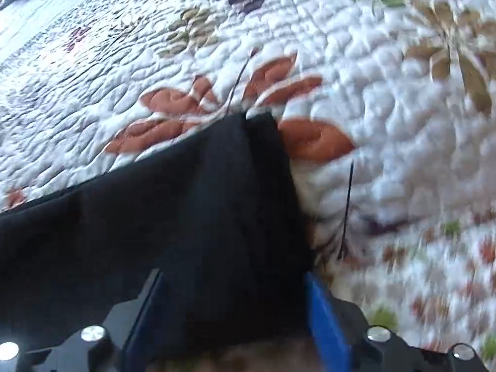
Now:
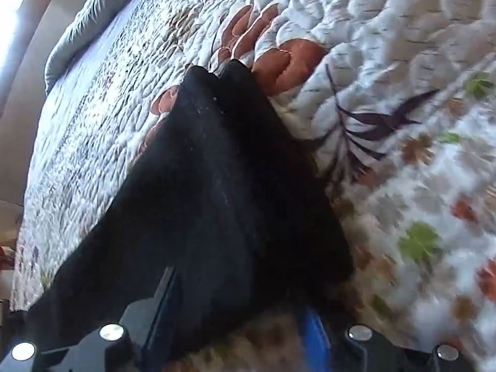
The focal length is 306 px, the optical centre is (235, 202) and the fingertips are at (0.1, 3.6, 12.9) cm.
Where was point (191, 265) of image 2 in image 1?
[174, 280]
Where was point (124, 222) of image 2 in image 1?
[92, 218]
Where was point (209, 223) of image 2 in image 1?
[203, 248]
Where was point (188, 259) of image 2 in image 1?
[170, 273]
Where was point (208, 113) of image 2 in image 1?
[236, 157]
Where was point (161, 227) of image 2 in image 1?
[135, 233]
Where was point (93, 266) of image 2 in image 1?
[33, 242]
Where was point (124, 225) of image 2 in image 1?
[91, 220]
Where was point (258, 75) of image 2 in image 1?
[284, 135]
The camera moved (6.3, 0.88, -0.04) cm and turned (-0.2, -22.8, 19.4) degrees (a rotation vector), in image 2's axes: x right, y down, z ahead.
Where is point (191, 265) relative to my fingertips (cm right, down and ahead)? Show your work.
Same point in image 1: (174, 280)
Lens distortion: small
Corrected for the turn = (174, 280) rotated by (0.2, 22.8, -19.4) degrees = (325, 275)
Shift in x = 325 - 191 = 134 px
Pixels from centre = 325 - 235 = 90 px
Depth = (focal length * move right - pixels from centre * move ahead) / shift = (306 * 6.3 - 90 * (-0.04)) / 134 = (1927.8 - (-3.6)) / 134 = 1931.4 / 134 = 14.4 cm
Right of the camera = (x - centre x) * depth / focal length = (191 - 235) * 14.4 / 306 = -2.1 cm
Down from the camera = (y - centre y) * depth / focal length = (265 - 202) * 14.4 / 306 = 3.0 cm
Offset = (right, down, depth) - fingertips = (-2.1, 3.0, 14.4) - (0.1, 3.6, 12.9) = (-2.2, -0.6, 1.5) cm
Between the fingers? no
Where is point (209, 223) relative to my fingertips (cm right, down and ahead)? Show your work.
Same point in image 1: (203, 248)
Lens distortion: small
Corrected for the turn = (203, 248) rotated by (0.2, 22.8, -19.4) degrees = (343, 236)
Shift in x = 343 - 209 = 134 px
Pixels from centre = 343 - 235 = 108 px
Depth = (focal length * move right - pixels from centre * move ahead) / shift = (306 * 6.3 - 108 * (-0.04)) / 134 = (1927.8 - (-4.32)) / 134 = 1932.12 / 134 = 14.4 cm
Right of the camera = (x - centre x) * depth / focal length = (209 - 235) * 14.4 / 306 = -1.2 cm
Down from the camera = (y - centre y) * depth / focal length = (223 - 202) * 14.4 / 306 = 1.0 cm
Offset = (right, down, depth) - fingertips = (-1.2, 1.0, 14.4) - (0.1, 3.6, 12.9) = (-1.3, -2.6, 1.5) cm
Between the fingers? no
